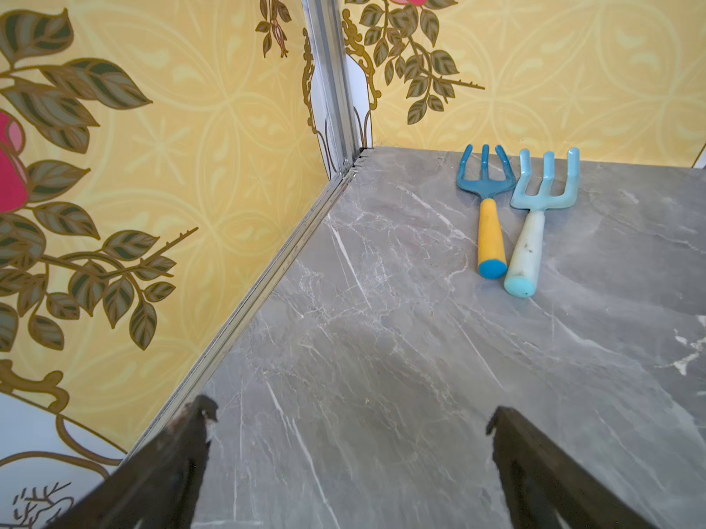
[request] Is point (338, 494) nearer to the point the photo was taken from than point (488, 64)? Yes or no?
[reply] Yes
[request] How much extra depth does point (613, 182) have over point (138, 63)? Tell me briefly.
[reply] Around 12.4 centimetres, I think.
[request] From the camera, how far is point (322, 348)? Tell me briefly.
[reply] 27.4 centimetres or so.
[request] Estimate the distance between the camera and point (585, 422). Tell me briefly.
[reply] It's about 20.7 centimetres away.
[request] From where this photo was taken, how far away is point (27, 497)? Tell me briefly.
[reply] It's 22.1 centimetres away.
